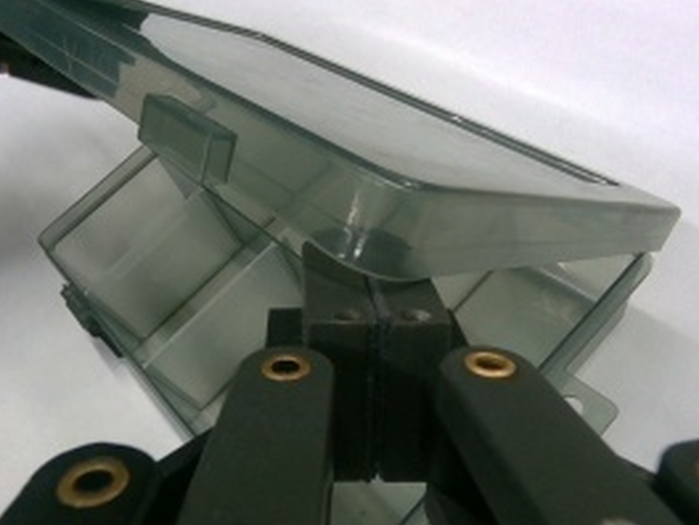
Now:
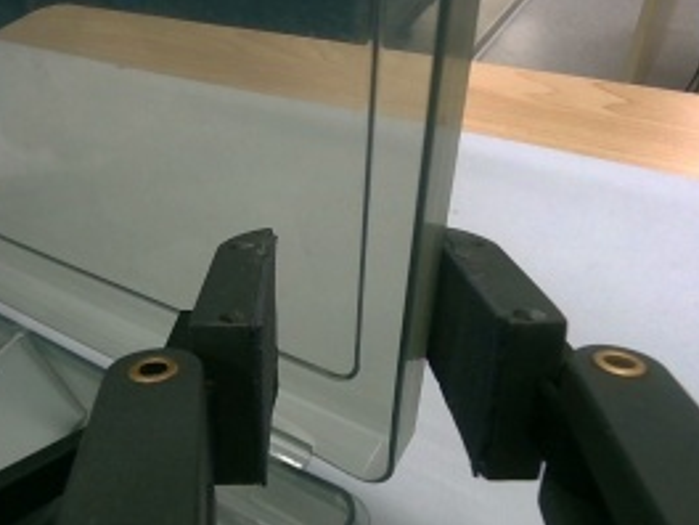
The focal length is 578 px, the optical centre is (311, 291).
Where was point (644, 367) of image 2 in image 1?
on the gripper
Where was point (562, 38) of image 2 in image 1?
out of view
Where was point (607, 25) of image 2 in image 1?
out of view
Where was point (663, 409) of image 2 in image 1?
on the gripper
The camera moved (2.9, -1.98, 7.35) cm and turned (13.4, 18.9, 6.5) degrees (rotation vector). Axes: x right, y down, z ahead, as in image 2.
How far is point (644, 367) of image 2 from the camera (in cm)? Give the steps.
In image 1: it moves with the camera, so can't triangulate
Depth by eye ≈ 7.3 cm
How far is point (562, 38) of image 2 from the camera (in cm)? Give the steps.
In image 1: out of view, so can't triangulate
Depth by eye ≈ 168.0 cm
